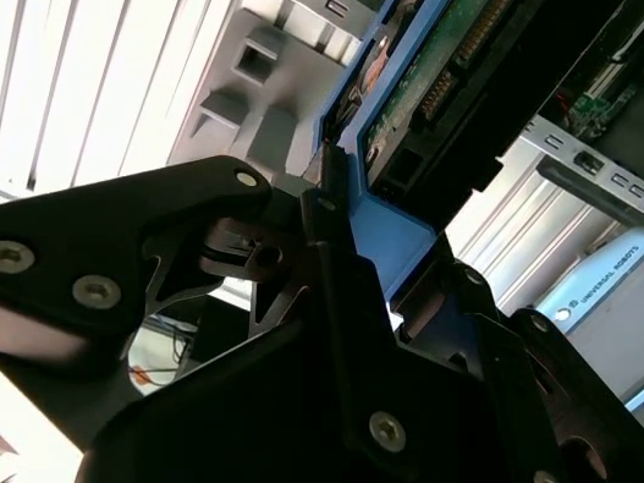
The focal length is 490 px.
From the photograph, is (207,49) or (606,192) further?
(207,49)

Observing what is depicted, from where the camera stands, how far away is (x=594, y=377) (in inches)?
4.32

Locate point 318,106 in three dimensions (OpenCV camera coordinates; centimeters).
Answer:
(-0.3, -12.4, 44.3)

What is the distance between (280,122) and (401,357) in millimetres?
370

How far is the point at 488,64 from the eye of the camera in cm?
11.3

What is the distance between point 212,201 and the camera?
98 mm

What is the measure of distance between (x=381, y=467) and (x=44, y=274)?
5.3 centimetres

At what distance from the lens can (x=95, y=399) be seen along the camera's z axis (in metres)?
0.069

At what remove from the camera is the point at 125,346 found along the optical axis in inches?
2.76

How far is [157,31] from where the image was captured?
41.8 centimetres

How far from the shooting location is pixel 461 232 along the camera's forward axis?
1.685ft

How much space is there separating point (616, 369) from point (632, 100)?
34.1 centimetres

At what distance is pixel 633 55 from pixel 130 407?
0.471 m

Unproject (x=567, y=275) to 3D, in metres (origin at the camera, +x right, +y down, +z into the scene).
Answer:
(0.258, 0.036, 0.497)

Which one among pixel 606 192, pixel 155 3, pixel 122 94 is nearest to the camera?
pixel 606 192

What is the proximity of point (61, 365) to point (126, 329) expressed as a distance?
0.40 inches

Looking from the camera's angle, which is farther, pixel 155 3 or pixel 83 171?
pixel 83 171

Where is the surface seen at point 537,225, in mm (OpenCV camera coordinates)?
(229, -17, 505)

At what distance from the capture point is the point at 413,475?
2.47 inches

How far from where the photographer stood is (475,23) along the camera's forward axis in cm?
11.3

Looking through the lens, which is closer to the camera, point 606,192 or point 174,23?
point 606,192

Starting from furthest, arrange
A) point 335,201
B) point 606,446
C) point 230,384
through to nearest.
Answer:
point 335,201 → point 606,446 → point 230,384

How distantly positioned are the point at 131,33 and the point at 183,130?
3.63 inches
